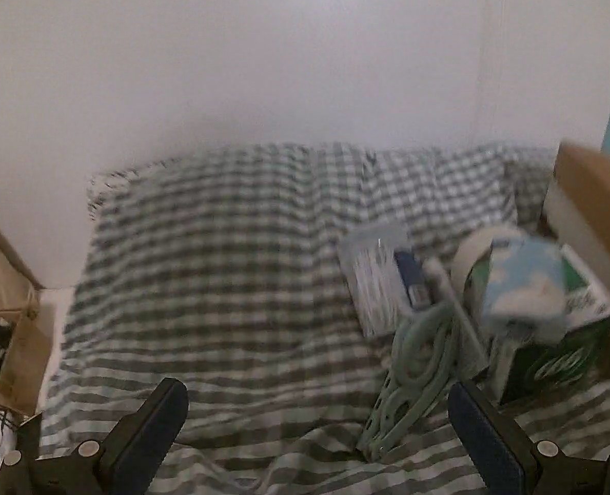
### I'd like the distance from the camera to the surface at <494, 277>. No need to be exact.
The range from the camera to the surface at <494, 277> is 16 cm.

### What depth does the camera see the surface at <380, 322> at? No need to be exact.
The surface at <380, 322> has a depth from the camera of 22 cm.

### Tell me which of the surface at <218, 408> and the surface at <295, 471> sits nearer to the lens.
In the comparison between the surface at <218, 408> and the surface at <295, 471>, the closer to the camera is the surface at <295, 471>.

